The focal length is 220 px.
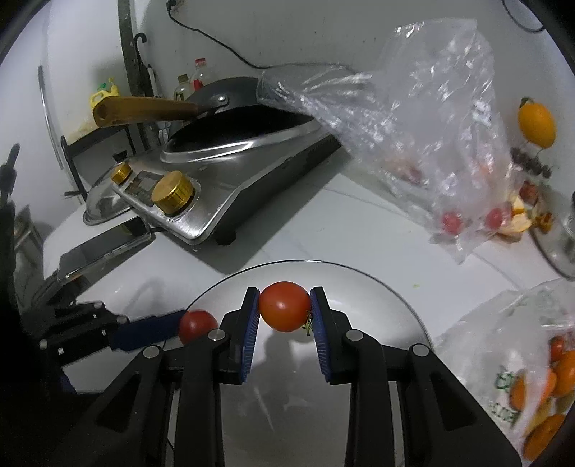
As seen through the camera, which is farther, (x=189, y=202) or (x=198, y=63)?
(x=198, y=63)

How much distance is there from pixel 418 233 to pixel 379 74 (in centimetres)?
17.7

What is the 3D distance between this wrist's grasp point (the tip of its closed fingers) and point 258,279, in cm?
4.5

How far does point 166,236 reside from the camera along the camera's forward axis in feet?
0.89

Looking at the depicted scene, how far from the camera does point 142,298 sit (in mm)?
196

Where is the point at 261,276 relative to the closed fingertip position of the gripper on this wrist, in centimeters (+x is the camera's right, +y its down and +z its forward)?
(-1.8, -0.4, 4.1)

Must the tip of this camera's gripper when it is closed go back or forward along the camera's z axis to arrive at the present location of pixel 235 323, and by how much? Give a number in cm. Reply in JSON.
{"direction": "back", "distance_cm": 4.2}

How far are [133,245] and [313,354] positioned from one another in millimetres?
258

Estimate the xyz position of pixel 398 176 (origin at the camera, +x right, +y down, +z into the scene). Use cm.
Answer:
(14.2, -7.3, 24.2)

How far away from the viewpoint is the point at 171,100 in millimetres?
212

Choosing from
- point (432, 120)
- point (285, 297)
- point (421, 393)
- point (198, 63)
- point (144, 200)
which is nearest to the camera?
point (421, 393)

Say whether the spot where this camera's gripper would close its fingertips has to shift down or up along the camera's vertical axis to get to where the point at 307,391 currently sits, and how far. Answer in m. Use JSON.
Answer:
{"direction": "down", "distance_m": 0.064}

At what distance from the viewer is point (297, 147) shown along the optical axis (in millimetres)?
235

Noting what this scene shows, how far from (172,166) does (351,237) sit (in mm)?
241

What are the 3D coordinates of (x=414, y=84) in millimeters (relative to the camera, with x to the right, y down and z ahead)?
(125, -144, 148)

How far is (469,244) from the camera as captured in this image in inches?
7.26

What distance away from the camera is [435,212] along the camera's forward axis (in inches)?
8.28

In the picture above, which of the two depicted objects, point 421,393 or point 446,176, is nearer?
point 421,393

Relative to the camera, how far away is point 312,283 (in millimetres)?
165

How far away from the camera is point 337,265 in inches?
6.40

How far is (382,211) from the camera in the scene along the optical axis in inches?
10.16

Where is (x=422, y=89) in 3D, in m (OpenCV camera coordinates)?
(0.134, -0.142, 0.149)

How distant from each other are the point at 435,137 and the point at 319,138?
0.14 m

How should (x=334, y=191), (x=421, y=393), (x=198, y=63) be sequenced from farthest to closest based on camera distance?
1. (x=198, y=63)
2. (x=334, y=191)
3. (x=421, y=393)

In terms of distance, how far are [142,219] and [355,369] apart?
1.135ft

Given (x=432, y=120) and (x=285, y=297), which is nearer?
(x=285, y=297)

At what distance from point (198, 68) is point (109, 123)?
1.760 ft
